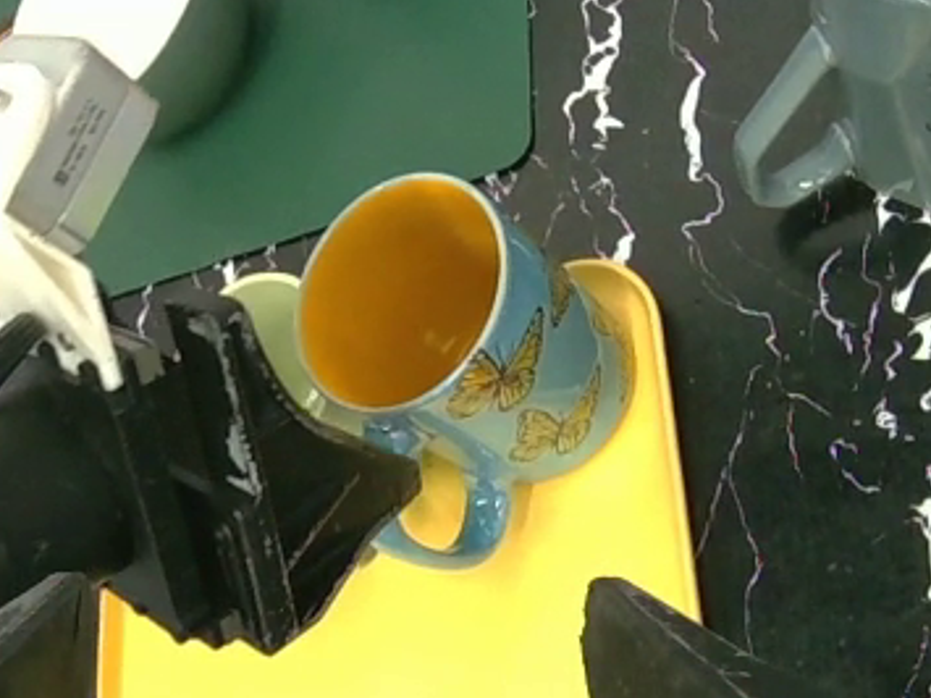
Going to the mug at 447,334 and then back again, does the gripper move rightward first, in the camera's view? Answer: yes
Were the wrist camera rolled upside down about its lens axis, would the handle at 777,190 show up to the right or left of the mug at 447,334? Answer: left
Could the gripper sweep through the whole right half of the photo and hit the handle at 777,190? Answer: yes
